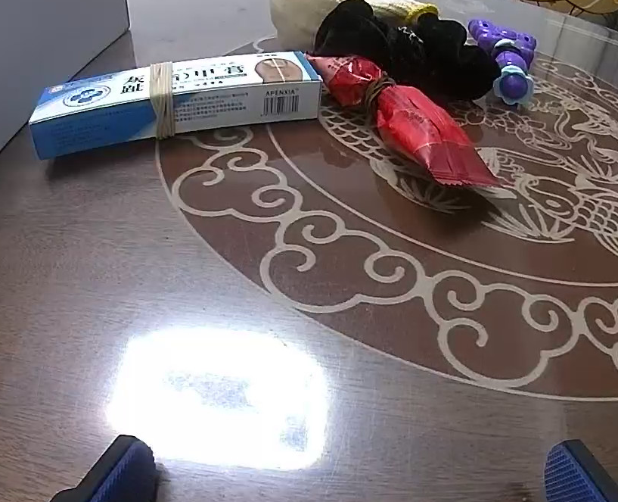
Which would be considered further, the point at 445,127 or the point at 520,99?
the point at 520,99

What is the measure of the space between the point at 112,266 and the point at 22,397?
0.056m

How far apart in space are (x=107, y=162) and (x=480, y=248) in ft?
0.546

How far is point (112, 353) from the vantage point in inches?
5.17

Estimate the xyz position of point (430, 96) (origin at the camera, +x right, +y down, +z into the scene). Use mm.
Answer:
(66, -88, 246)

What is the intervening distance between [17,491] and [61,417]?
2.6 centimetres

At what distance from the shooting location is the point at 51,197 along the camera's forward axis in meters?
0.185

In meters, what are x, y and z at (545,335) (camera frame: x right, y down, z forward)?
(0.077, 0.026, 0.137)

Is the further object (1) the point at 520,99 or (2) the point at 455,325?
(1) the point at 520,99

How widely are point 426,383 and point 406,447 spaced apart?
0.068ft

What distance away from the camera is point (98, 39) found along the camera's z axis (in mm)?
293

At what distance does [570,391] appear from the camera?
0.122 meters

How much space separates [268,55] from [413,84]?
7.7cm

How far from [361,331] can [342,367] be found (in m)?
0.014

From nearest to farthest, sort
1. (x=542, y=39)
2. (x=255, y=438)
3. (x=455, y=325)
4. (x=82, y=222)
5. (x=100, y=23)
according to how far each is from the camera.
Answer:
1. (x=255, y=438)
2. (x=455, y=325)
3. (x=82, y=222)
4. (x=100, y=23)
5. (x=542, y=39)

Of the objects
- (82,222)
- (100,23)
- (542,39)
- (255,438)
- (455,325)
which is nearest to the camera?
(255,438)

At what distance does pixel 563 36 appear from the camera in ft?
1.253

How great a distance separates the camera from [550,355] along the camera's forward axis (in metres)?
0.131

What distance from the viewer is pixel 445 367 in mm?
129

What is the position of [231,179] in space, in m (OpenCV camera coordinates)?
(-0.032, -0.030, 0.189)

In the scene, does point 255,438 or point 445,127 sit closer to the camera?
point 255,438

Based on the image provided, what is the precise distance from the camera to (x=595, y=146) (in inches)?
8.91

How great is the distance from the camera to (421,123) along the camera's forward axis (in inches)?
7.01
